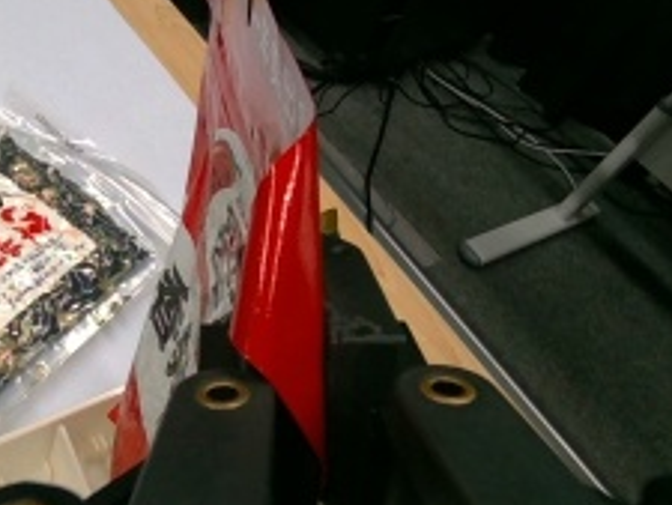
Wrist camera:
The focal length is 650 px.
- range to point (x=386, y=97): 1.86 metres
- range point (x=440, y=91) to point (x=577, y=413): 1.01 metres
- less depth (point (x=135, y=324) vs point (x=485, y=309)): point (x=135, y=324)
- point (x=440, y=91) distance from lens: 1.99 metres
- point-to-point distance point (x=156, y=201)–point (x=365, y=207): 1.15 metres
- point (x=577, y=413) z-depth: 1.42 metres
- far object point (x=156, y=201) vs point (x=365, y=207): point (x=365, y=207)
